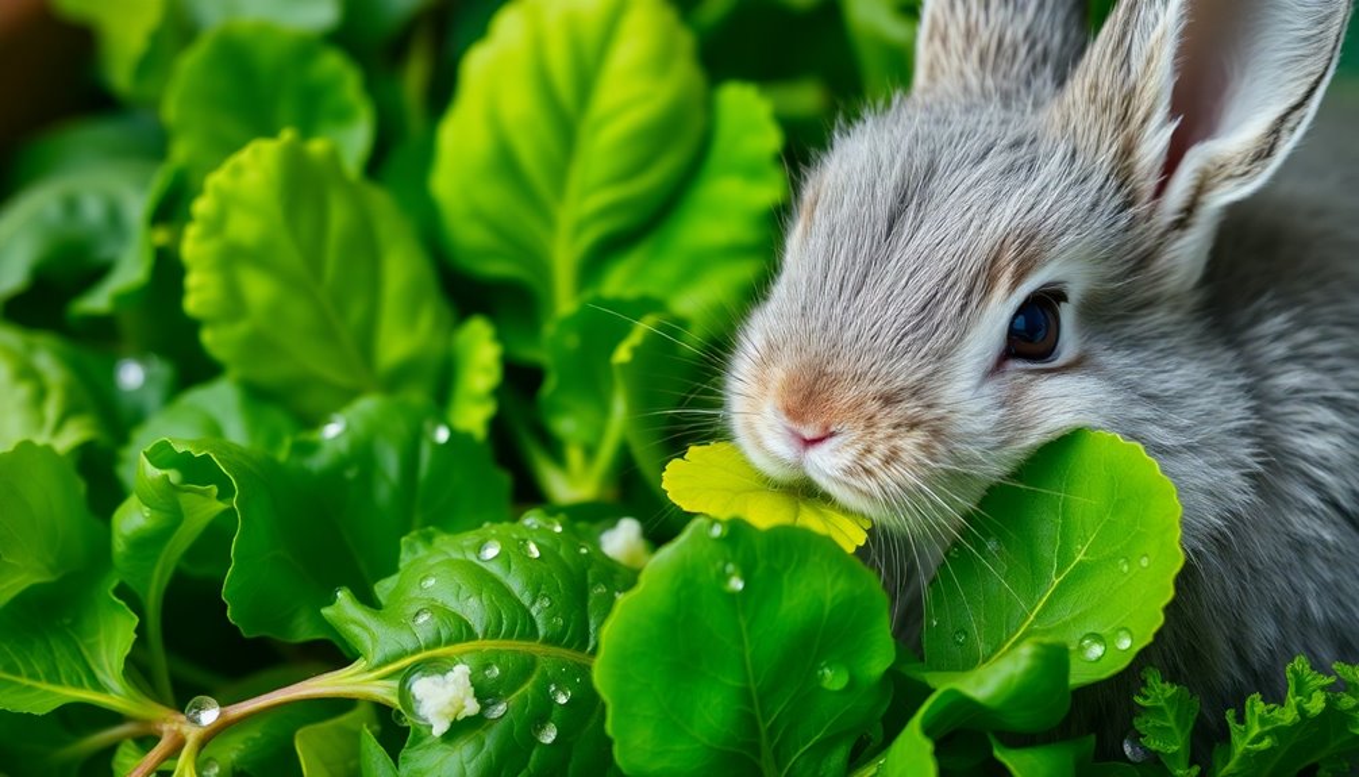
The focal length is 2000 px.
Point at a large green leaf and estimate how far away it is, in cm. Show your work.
Position in the image: (307, 510)
Opposite edges: (118, 550), (495, 469)
Apparent size = sqrt((495 - 118)^2 + (550 - 469)^2) = 386 px
Actual size ≈ 9.1 cm
Distance = focal length * actual size / apparent size = 2000 * 9.1 / 386 = 47.2 cm
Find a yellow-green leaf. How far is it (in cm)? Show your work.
Position in the image: (755, 495)
Opposite edges: (666, 468), (867, 533)
Apparent size = sqrt((867 - 666)^2 + (533 - 468)^2) = 211 px
Actual size ≈ 4.7 cm
Distance = focal length * actual size / apparent size = 2000 * 4.7 / 211 = 44.5 cm
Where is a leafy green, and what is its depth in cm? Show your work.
Position in the image: (311, 280)
Opposite edges: (214, 174), (415, 392)
Apparent size = sqrt((415 - 214)^2 + (392 - 174)^2) = 297 px
Actual size ≈ 8.0 cm
Distance = focal length * actual size / apparent size = 2000 * 8.0 / 297 = 53.9 cm
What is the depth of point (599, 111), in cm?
57.3
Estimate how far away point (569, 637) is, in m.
0.431
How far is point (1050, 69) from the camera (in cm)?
53.0
